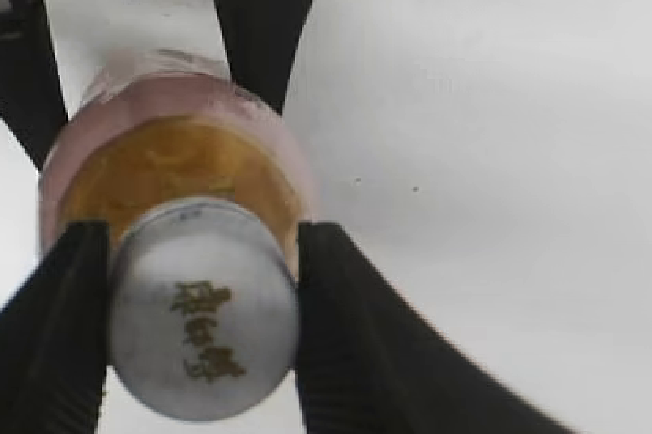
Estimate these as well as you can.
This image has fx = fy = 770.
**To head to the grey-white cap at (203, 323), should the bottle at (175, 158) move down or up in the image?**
down

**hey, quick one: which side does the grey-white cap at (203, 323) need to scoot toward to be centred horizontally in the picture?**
right

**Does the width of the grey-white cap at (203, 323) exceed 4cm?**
no

